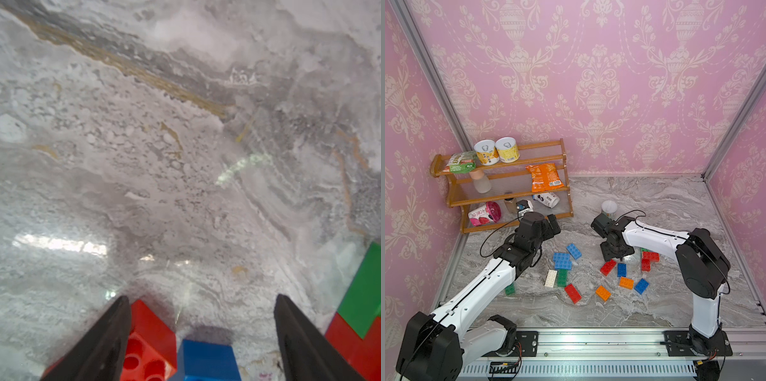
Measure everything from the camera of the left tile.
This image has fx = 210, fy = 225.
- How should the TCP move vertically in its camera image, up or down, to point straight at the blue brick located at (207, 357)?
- Down.
